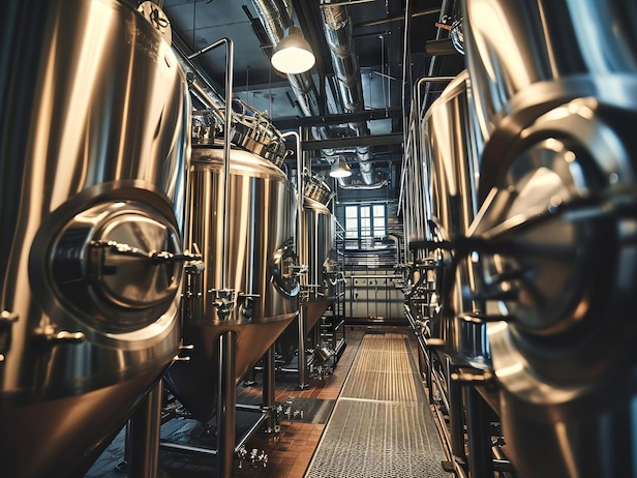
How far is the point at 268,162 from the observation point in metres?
2.15

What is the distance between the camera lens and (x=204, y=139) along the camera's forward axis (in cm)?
203

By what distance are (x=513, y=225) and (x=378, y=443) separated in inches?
89.7

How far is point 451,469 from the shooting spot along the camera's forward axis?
6.18 feet

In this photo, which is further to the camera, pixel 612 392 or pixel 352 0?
pixel 352 0

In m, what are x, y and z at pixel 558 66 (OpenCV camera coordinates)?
(0.27, -0.19, 0.38)

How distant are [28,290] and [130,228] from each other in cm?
27

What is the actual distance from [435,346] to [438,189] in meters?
0.61

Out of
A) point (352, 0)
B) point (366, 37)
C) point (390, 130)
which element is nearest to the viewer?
point (352, 0)

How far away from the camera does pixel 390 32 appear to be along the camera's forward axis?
325 cm

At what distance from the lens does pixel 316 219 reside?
157 inches

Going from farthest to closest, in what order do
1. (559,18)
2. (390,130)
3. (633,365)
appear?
1. (390,130)
2. (559,18)
3. (633,365)

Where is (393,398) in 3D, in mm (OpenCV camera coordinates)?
(678, 1444, 3090)

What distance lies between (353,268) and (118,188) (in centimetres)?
749

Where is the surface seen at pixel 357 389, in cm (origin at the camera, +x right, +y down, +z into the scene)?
(38, 149, 338)

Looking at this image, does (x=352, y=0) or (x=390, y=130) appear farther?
(x=390, y=130)

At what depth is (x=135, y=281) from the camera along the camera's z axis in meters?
0.90

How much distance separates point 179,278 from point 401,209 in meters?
7.28

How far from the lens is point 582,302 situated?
338 millimetres

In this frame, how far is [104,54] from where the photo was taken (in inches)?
32.9

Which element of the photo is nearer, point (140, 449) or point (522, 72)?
point (522, 72)

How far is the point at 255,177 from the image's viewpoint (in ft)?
6.24

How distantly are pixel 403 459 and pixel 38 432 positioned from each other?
1.94m
